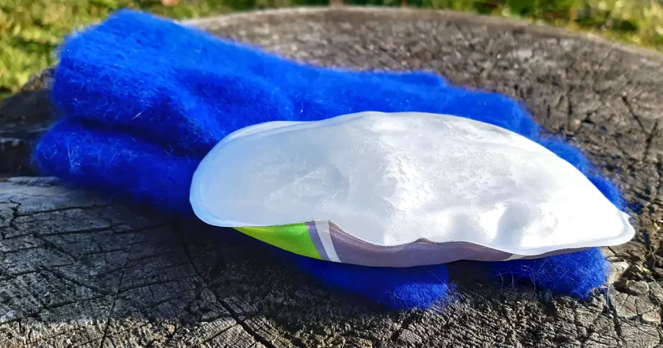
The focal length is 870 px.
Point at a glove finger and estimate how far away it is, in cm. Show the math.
Pixel: (384, 282)
Edges: (289, 258), (453, 292)
Size in the image = √((453 - 289)² + (292 - 258)²) = 167 px
Actual size ≈ 5.8 cm
Distance = focal length × actual size / size in the image = 870 × 5.8 / 167 = 30.2 cm
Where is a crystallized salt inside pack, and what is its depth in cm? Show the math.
Pixel: (403, 191)
Edges: (194, 175), (625, 215)
Size in the image = √((625 - 194)² + (215 - 175)²) = 433 px
Actual size ≈ 15.4 cm
Distance = focal length × actual size / size in the image = 870 × 15.4 / 433 = 30.9 cm
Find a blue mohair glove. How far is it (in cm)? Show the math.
Pixel: (232, 86)
Edges: (57, 78), (618, 202)
Size in the image = √((618 - 57)² + (202 - 78)²) = 575 px
Actual size ≈ 23.1 cm
Distance = focal length × actual size / size in the image = 870 × 23.1 / 575 = 35.0 cm
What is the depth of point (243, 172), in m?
0.32
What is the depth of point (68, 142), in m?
0.34
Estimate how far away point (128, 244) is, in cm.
31.8
